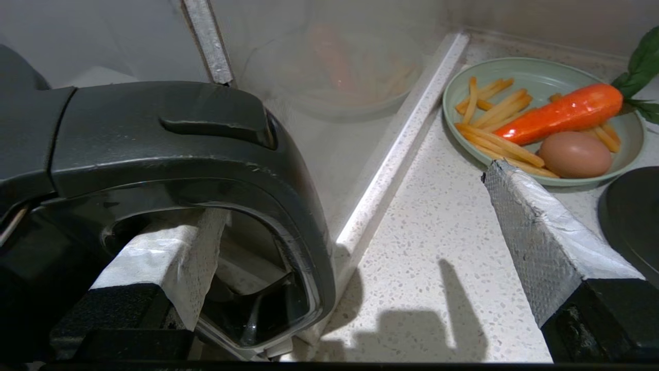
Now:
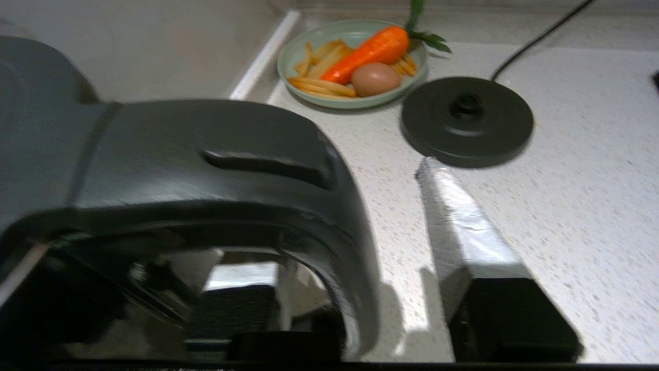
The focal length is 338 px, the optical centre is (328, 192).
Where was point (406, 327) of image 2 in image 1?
out of view
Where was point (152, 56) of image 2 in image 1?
[356, 104]
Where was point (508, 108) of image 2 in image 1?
out of view
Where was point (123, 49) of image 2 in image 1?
[338, 101]
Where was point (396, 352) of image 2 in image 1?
out of view
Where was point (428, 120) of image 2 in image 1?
[647, 229]
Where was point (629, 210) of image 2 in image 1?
out of view
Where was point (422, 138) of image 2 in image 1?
[638, 253]
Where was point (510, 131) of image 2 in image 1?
out of view
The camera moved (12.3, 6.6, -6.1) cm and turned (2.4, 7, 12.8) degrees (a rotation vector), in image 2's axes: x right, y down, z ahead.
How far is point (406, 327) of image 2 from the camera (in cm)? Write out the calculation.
In image 1: out of view, so can't triangulate
Depth by eye: about 25.7 cm
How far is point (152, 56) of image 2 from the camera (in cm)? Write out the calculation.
In image 1: (356, 104)
Lens distortion: small
With the camera's turn undone = (356, 104) rotated by (-2.4, -7, -12.8) degrees = (296, 119)
Disparity in x = 296 - 152 = 144 px
Pixels from centre = 296 - 328 = -32 px
Depth = (focal length * move right - pixels from centre * move ahead) / disparity = (338 * 12.3 - (-32) * (-6.1)) / 144 = (4157.4 - 195.2) / 144 = 3962.2 / 144 = 27.5 cm
